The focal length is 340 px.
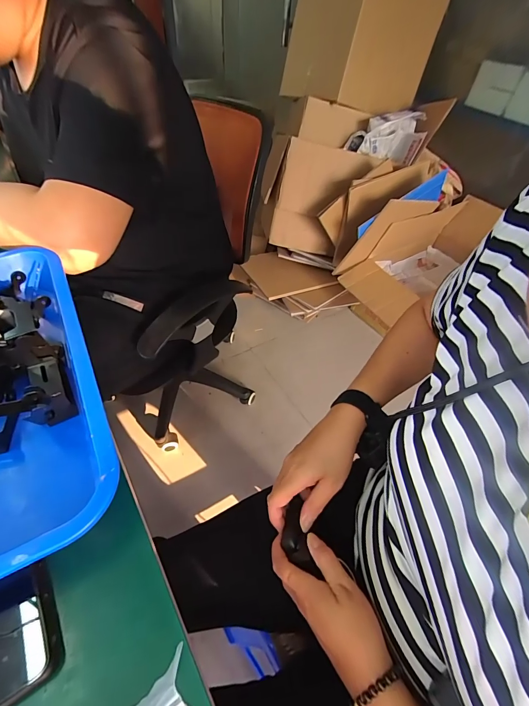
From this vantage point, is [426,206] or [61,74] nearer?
[61,74]

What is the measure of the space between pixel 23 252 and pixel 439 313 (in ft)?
1.575

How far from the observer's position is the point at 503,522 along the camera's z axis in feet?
0.644

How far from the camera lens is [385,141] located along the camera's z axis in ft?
4.318

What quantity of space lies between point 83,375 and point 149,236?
0.451 meters

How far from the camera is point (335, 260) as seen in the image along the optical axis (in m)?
1.435

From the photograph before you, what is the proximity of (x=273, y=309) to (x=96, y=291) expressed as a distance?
3.092 ft

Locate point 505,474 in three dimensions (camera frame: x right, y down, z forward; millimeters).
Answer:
(143, 72, 200)

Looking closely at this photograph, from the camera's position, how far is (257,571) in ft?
1.465

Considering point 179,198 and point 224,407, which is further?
point 224,407

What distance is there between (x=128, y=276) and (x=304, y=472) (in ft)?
1.844

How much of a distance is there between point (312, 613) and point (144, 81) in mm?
697

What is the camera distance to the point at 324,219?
1292mm

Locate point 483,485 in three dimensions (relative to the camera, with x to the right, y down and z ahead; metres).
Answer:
(0.137, 0.083, 0.211)

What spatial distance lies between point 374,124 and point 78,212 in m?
1.253

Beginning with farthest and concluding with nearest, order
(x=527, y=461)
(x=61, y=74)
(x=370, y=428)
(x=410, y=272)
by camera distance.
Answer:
(x=410, y=272)
(x=61, y=74)
(x=370, y=428)
(x=527, y=461)

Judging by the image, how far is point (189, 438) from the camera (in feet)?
3.647

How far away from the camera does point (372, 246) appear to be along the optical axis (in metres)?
1.308

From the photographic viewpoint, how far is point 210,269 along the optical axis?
799mm

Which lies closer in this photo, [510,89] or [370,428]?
[370,428]

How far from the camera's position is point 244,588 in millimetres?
434

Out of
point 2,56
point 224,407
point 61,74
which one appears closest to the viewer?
point 61,74

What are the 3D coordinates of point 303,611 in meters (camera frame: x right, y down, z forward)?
(0.038, 0.252, 0.329)
